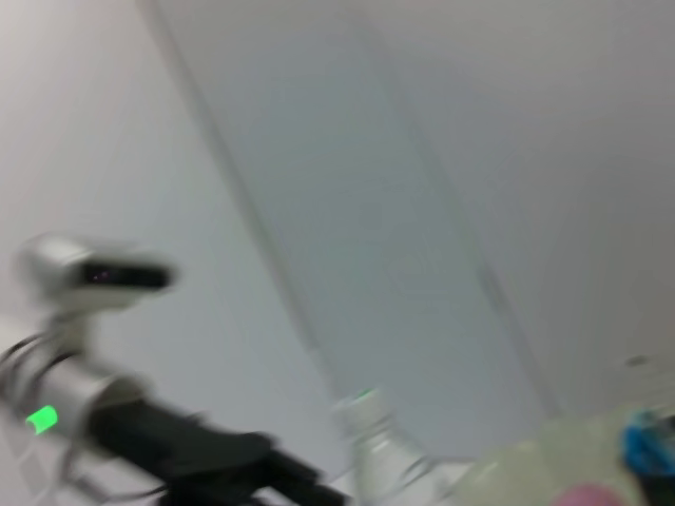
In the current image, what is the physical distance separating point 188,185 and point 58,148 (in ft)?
0.571

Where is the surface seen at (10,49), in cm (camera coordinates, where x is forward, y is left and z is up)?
(85.1, 44.2, 27.2)

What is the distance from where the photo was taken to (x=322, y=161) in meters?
0.776

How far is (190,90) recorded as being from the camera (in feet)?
3.170

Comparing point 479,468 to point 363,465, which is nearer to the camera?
point 363,465

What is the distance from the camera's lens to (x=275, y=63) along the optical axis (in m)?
0.778

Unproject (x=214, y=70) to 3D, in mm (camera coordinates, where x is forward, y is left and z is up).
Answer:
(894, 180, 257)

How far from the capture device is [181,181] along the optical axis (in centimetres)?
92.3

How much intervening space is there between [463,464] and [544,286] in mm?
279

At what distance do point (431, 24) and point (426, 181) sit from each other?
0.152m

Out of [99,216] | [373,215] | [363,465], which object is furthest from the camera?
[99,216]

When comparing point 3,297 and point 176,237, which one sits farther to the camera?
point 176,237

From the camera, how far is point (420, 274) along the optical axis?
27.93 inches

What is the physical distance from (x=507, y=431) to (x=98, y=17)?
2.587 ft

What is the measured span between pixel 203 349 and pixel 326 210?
0.263m

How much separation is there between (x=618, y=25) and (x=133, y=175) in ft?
2.143

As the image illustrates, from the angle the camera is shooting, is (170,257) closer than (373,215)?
No

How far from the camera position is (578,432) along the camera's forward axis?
1.883ft

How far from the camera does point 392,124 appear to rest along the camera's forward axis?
0.661 m

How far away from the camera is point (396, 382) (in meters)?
0.817

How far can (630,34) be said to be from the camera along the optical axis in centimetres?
45.2

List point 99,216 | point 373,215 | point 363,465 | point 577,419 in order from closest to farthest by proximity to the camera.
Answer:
point 363,465 → point 577,419 → point 373,215 → point 99,216

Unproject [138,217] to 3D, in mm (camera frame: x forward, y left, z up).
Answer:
(878, 281, 50)
